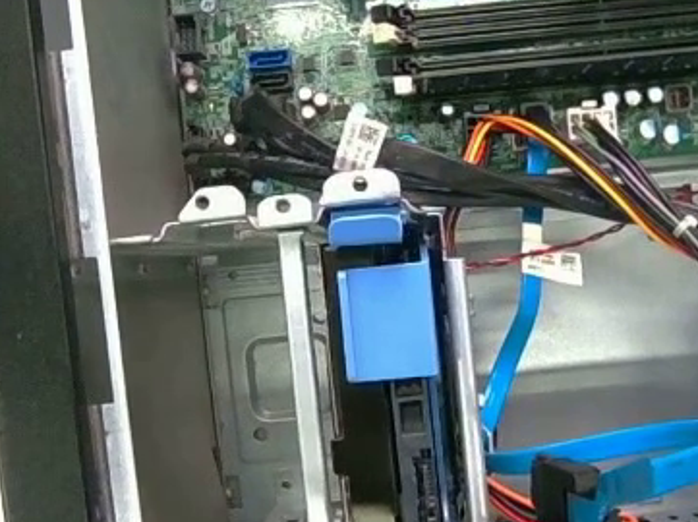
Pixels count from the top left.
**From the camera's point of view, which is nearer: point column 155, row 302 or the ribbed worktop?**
I can't find the ribbed worktop in this picture.

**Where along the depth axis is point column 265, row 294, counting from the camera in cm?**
33.1 cm

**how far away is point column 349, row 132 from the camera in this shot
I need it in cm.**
24.5 cm

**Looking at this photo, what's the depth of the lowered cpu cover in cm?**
I can't see the lowered cpu cover here.

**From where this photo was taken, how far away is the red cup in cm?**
I can't see the red cup here.

